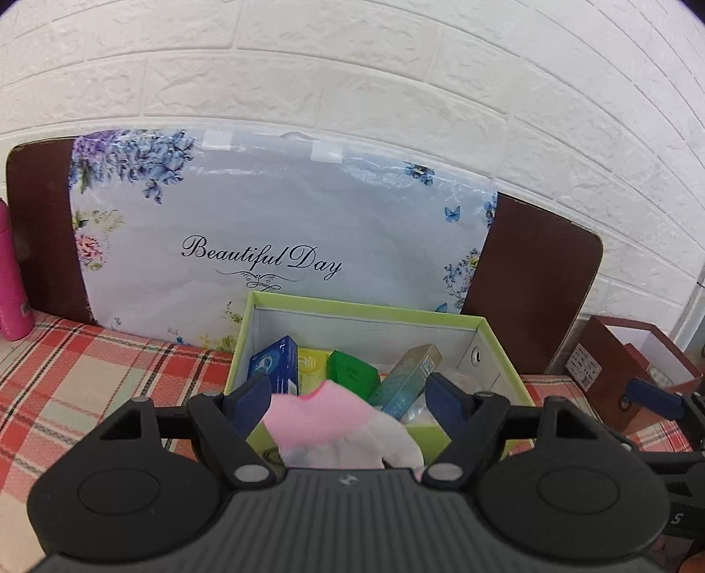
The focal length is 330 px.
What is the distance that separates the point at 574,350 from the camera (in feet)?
1.46

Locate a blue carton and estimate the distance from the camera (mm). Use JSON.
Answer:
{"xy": [276, 364], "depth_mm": 321}

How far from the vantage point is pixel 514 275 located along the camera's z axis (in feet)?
1.19

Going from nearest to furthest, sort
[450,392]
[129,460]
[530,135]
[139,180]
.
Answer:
[129,460], [450,392], [139,180], [530,135]

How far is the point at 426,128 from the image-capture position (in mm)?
294

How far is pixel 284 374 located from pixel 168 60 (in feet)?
1.14

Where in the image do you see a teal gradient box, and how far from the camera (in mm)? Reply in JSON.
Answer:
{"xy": [403, 379], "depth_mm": 320}

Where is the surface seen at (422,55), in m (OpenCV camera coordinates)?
(0.074, -0.240, 0.253)

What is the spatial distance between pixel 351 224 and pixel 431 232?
0.276ft

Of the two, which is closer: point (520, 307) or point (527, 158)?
point (527, 158)

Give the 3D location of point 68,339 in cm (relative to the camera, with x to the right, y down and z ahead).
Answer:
(-36.7, 5.5, 31.2)

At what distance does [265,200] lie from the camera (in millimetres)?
298

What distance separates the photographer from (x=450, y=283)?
360mm

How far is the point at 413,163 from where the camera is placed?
300mm

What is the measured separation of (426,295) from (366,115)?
206mm

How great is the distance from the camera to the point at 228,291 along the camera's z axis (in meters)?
0.34

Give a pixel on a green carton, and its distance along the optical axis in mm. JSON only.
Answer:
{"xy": [353, 375], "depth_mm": 333}

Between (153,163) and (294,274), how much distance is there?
0.19m

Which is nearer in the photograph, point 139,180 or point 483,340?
point 139,180

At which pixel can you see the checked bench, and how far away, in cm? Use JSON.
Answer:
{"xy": [88, 375], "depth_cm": 28.0}

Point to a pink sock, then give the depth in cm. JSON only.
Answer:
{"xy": [339, 423], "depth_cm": 21.7}

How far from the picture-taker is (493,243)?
0.34 m
